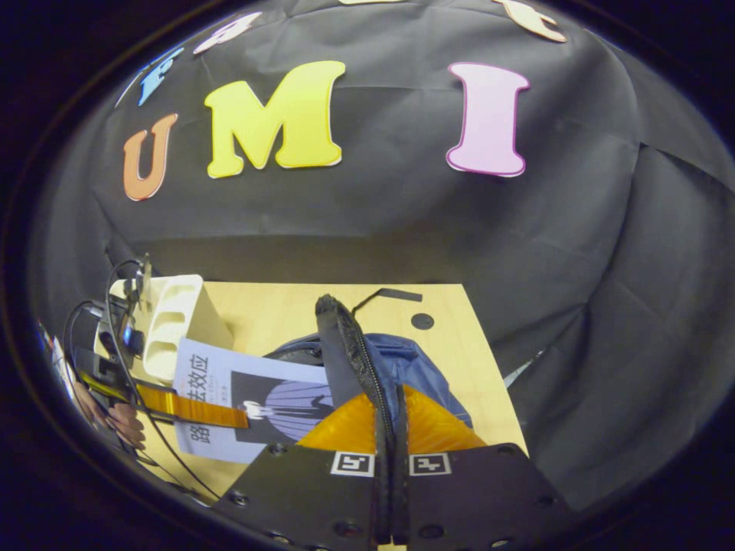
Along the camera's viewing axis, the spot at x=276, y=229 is 58.2 cm out.
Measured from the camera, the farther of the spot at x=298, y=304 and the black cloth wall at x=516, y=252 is the spot at x=298, y=304.
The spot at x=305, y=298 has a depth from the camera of 66.6 cm.
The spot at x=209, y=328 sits 43.2 cm from the camera.
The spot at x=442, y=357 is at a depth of 48.6 cm.
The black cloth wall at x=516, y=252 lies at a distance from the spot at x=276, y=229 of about 59.3 cm.
